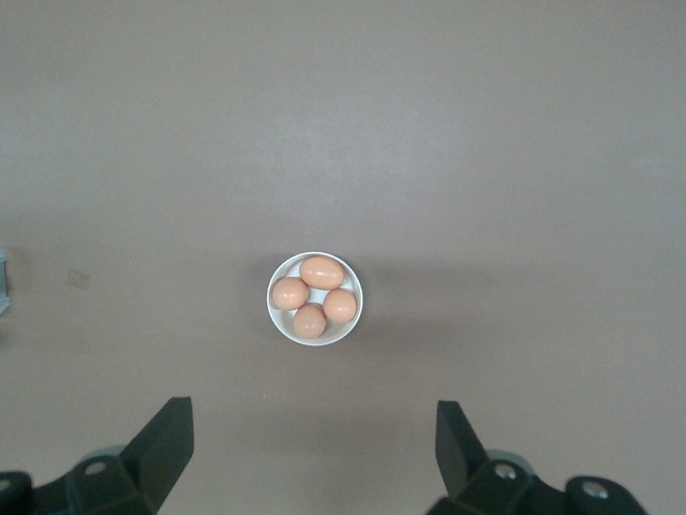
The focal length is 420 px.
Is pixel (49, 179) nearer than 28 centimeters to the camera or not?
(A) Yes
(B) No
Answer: B
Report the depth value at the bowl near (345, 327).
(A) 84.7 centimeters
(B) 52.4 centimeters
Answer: B
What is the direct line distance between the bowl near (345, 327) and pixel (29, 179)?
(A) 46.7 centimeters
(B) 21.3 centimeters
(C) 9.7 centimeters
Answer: A
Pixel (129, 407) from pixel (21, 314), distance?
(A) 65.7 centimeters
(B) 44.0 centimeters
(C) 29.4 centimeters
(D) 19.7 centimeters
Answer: D
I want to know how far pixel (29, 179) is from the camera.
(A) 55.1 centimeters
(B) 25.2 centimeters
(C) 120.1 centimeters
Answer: A
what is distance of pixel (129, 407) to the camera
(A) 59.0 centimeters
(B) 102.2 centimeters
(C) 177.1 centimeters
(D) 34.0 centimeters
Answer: A
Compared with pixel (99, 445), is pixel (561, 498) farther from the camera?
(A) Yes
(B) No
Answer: B
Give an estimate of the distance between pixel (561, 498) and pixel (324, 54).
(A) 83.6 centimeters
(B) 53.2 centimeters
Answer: B
